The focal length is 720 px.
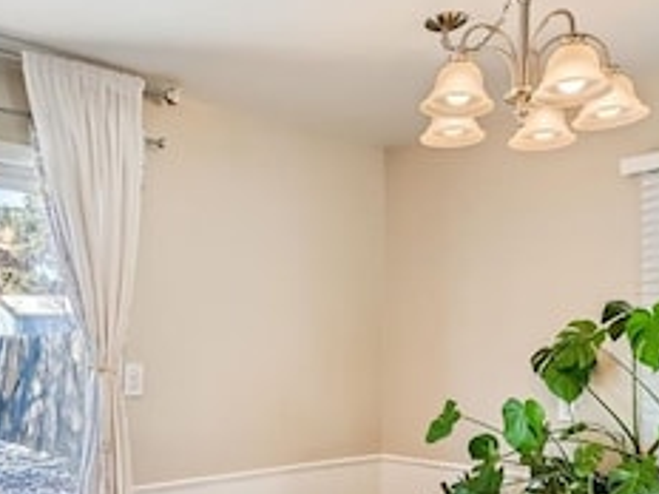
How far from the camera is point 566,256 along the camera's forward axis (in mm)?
3461

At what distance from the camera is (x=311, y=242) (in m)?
3.70

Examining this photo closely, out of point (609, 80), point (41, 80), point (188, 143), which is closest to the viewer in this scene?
point (609, 80)

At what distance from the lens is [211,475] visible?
305cm

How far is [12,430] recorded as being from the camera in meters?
2.53

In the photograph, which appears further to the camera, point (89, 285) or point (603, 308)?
point (603, 308)

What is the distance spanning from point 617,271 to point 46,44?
2466 millimetres

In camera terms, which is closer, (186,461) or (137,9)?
(137,9)

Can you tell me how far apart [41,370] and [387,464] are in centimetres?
202

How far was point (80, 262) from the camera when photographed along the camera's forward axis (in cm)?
259

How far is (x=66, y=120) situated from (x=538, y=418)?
7.18 feet

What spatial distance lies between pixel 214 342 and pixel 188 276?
32 centimetres

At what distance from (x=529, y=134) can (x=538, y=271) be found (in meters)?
1.40

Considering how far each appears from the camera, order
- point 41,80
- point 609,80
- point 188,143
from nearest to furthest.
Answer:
point 609,80
point 41,80
point 188,143

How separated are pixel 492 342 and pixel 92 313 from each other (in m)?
1.96

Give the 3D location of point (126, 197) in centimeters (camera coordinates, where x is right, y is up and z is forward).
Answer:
(-81, 19, 276)

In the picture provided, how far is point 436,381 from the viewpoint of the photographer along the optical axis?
3.81 m

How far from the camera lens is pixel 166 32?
2.56 metres

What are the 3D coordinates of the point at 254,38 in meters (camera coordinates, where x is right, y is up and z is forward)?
(-0.30, 0.72, 2.68)

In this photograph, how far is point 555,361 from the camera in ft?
10.2

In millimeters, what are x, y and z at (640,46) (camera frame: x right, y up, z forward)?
(1073, 695, 3045)

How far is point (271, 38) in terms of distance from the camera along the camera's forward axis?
2688 mm

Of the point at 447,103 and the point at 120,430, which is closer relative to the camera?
the point at 447,103
